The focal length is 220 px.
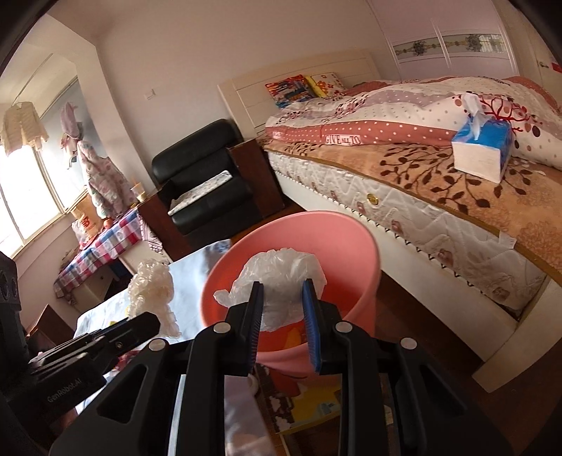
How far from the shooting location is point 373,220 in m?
0.60

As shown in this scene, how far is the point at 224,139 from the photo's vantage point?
5.581ft

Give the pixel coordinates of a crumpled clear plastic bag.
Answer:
(281, 277)

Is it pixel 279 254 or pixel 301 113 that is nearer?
pixel 279 254

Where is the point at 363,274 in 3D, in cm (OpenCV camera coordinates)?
(11.6, 6.2, 29.1)

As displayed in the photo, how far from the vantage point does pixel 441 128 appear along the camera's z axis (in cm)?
32.7

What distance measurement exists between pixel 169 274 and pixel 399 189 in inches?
17.81

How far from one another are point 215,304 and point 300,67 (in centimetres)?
218.2

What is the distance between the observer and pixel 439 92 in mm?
368

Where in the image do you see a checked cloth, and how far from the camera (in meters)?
(102, 246), 1.205 meters

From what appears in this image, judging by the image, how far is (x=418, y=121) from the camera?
36.3 cm

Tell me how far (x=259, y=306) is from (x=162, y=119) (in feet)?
7.05

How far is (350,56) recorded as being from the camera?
5.677 ft

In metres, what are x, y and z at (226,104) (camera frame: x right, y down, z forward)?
(-0.496, -1.138, 1.653)

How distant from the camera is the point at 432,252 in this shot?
0.40 m

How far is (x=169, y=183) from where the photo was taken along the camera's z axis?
5.066ft

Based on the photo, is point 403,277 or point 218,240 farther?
point 218,240

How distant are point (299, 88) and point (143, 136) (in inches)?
59.30

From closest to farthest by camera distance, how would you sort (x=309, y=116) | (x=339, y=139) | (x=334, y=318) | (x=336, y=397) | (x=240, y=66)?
1. (x=334, y=318)
2. (x=336, y=397)
3. (x=339, y=139)
4. (x=309, y=116)
5. (x=240, y=66)

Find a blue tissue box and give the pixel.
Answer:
[483, 147]
